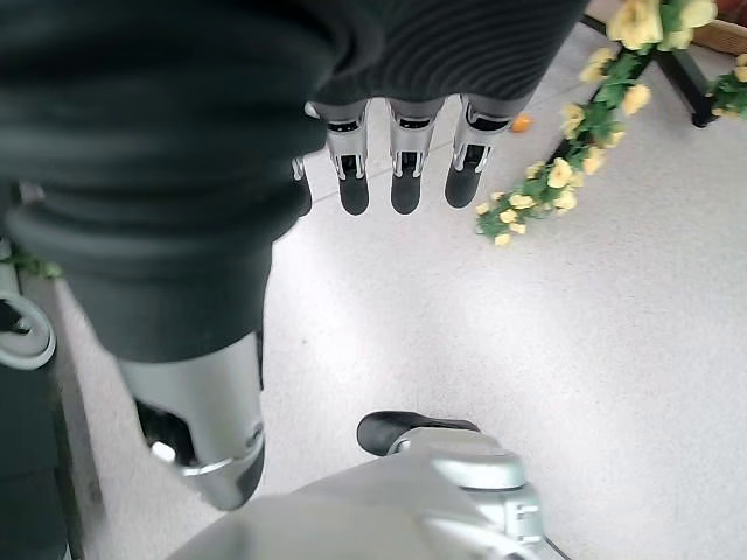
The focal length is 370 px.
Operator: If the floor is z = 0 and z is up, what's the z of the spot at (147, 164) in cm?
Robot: ~59.2 cm
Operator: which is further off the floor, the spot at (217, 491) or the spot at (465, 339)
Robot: the spot at (217, 491)
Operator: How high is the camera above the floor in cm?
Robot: ~62.9 cm
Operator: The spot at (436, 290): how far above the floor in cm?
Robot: ~0.0 cm
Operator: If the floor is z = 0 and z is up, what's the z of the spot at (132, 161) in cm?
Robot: ~59.3 cm
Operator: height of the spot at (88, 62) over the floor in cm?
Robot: ~60.0 cm
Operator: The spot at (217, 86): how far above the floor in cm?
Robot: ~59.4 cm
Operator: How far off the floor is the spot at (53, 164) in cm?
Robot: ~59.4 cm
